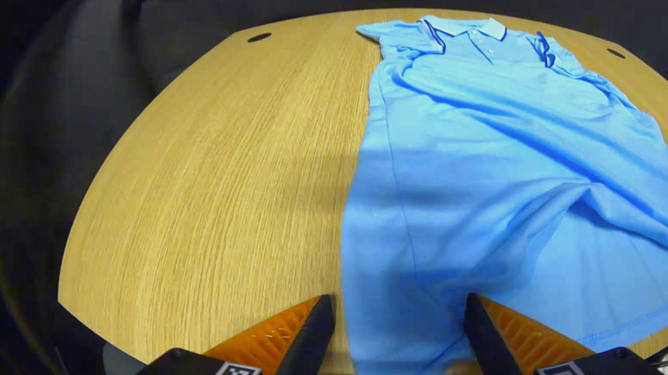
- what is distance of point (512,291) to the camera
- About 12.3 cm
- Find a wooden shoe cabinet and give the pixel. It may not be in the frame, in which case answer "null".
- null
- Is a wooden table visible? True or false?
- True
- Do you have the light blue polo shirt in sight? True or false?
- True
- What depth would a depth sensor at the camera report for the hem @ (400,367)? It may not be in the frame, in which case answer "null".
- About 11.4 cm
